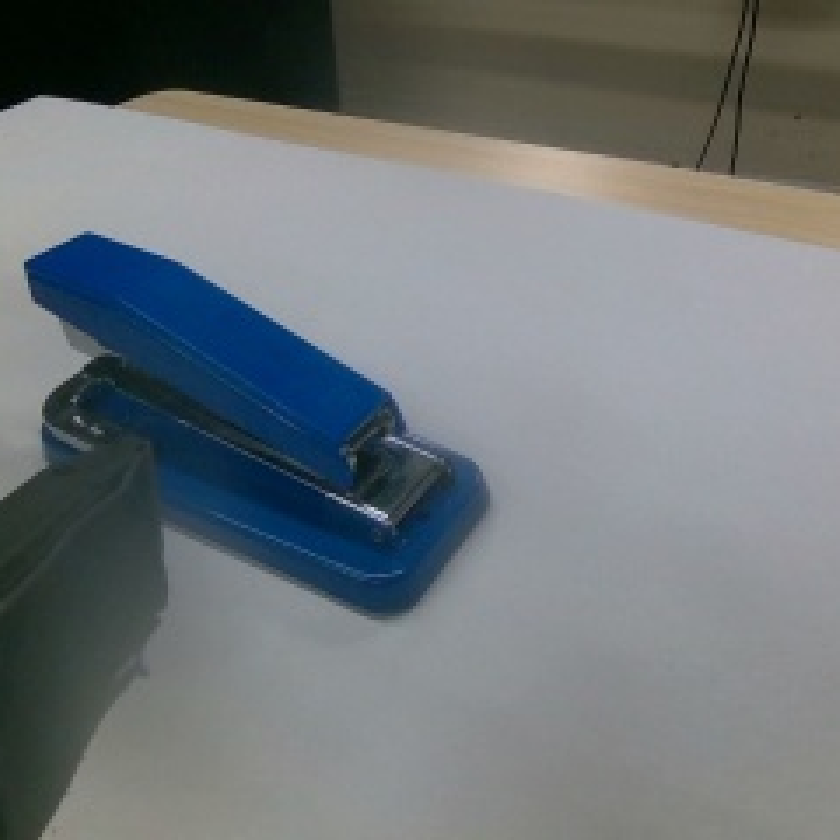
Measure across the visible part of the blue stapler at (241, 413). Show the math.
Physical size ≈ 5.8 cm
Endpoints: (182, 526), (285, 331)
Size in pixels = √((285 - 182)² + (526 - 331)²) = 221 px
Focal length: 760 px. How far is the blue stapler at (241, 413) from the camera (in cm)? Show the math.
Distance = focal length × physical size / size in pixels = 760 × 5.8 / 221 = 19.9 cm
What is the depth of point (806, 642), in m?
0.165
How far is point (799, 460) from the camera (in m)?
0.208
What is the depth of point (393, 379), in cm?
24.9
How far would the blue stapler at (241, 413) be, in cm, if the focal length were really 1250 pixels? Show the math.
Distance = focal length × physical size / size in pixels = 1250 × 5.8 / 221 = 32.8 cm
